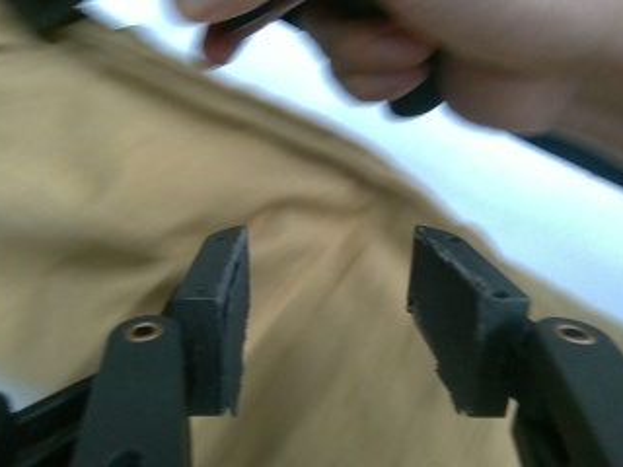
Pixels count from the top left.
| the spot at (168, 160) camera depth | 22.3 centimeters |
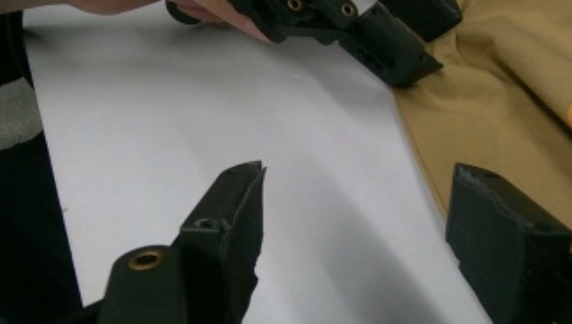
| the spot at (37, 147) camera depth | 33.4 centimeters |
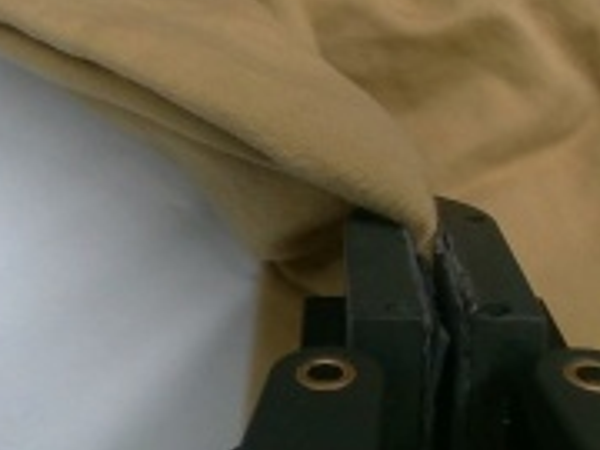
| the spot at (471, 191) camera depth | 13.7 centimeters |
